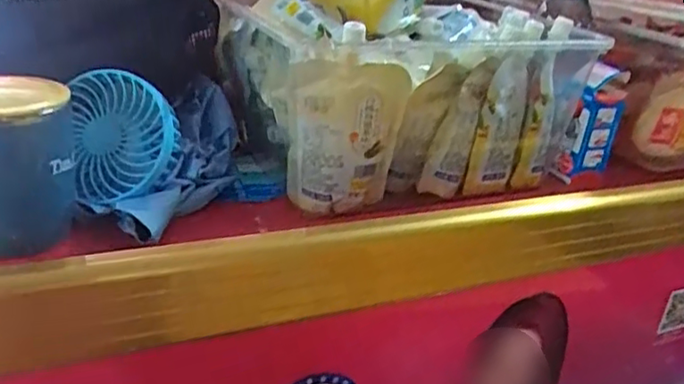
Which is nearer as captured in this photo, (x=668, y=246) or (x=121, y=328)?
(x=121, y=328)

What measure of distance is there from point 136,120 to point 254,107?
0.14m

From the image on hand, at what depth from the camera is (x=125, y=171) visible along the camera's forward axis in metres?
0.46

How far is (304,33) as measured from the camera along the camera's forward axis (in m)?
0.48

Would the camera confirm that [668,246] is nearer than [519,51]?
No

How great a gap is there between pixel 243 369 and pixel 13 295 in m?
0.17

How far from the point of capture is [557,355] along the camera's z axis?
2.043 ft

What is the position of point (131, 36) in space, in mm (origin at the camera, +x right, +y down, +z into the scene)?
(-188, -139, 547)

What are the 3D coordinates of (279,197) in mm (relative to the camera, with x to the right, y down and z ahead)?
(-54, 5, 527)

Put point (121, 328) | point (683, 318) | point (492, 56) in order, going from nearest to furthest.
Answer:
point (121, 328) → point (492, 56) → point (683, 318)

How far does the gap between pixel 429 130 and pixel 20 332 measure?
32.9cm

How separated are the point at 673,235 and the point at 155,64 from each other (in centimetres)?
52.7

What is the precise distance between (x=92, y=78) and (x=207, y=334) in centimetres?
21.0

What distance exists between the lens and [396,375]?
1.743ft

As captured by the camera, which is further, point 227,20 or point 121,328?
point 227,20

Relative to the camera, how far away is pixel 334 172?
47.4cm

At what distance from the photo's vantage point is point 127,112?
1.495ft

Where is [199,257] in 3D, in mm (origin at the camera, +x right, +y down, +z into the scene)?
(-92, 42, 395)

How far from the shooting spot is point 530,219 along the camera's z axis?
0.48 meters

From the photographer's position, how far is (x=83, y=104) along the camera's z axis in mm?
461

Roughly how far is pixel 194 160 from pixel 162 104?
5.0cm

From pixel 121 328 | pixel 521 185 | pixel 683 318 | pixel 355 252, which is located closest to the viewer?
pixel 121 328

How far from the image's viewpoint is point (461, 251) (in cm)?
47.4
